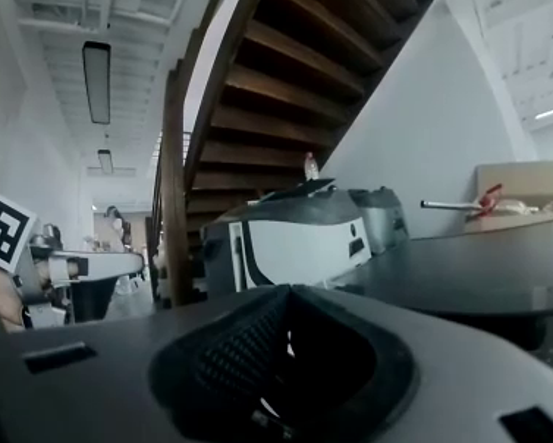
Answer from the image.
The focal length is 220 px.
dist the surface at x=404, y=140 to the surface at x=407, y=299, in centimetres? 166.4 centimetres
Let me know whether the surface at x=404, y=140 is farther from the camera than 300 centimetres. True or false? false
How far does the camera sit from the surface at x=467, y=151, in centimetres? 120.9 centimetres
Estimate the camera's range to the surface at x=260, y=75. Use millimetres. 1195 millimetres
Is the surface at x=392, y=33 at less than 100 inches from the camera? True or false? true
